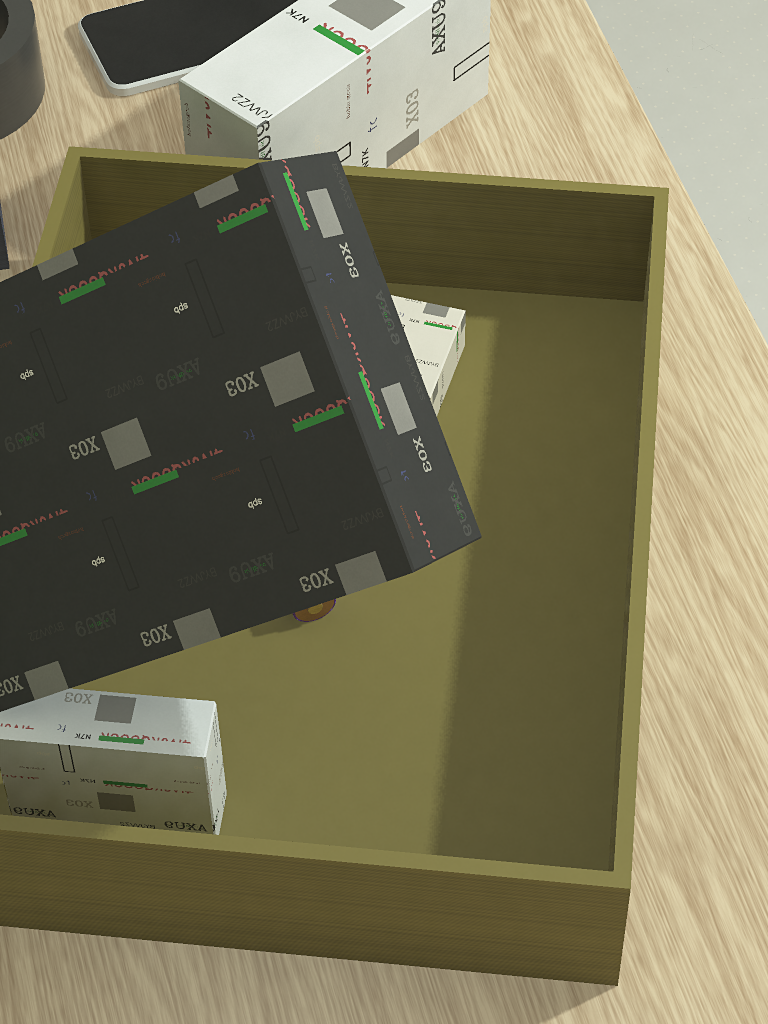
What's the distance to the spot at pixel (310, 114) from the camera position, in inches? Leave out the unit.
46.9
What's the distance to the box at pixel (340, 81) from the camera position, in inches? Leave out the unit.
47.1
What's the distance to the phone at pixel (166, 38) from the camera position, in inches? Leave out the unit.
52.6
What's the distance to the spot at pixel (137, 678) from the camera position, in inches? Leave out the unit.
41.3
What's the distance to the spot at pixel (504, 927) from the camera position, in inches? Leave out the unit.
36.5
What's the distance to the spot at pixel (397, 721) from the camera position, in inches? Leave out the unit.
40.7
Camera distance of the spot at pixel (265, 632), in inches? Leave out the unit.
42.0
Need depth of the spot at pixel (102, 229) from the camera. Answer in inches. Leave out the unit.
47.5
